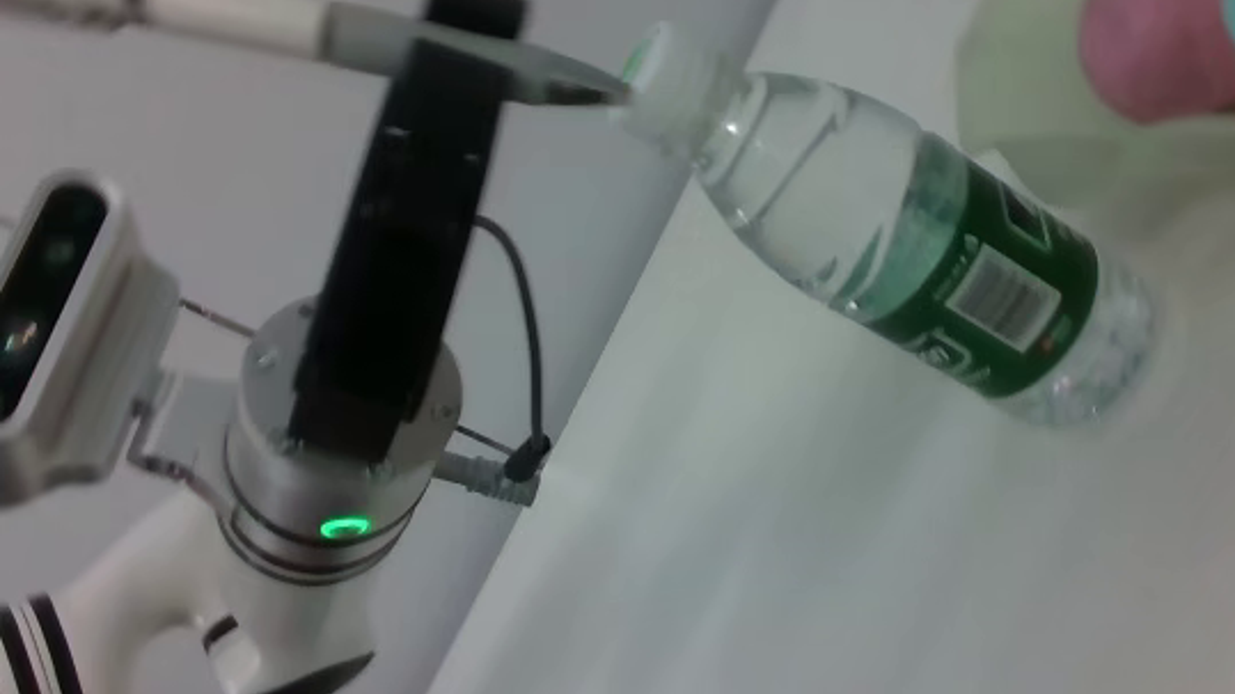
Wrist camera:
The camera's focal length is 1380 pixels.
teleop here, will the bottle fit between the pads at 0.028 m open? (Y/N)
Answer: N
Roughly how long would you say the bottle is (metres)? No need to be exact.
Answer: 0.18
